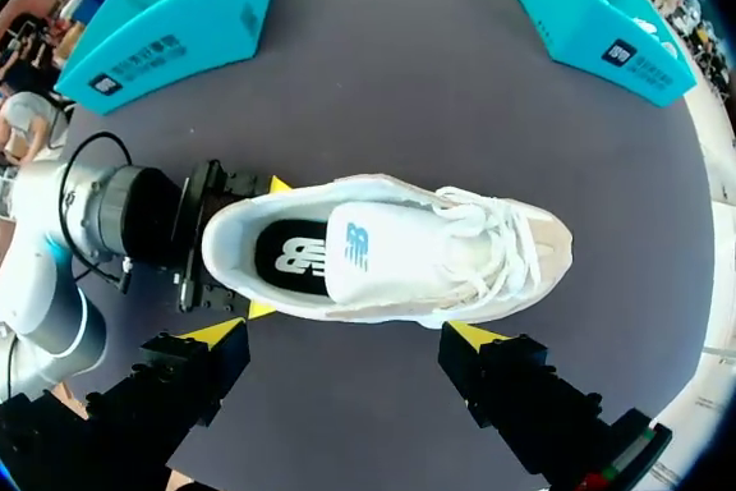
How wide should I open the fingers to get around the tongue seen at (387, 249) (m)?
0.056 meters
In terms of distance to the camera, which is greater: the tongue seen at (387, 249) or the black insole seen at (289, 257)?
the black insole
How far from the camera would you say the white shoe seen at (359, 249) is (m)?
0.154 meters
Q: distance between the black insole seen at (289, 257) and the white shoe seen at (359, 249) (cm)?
7.9 centimeters
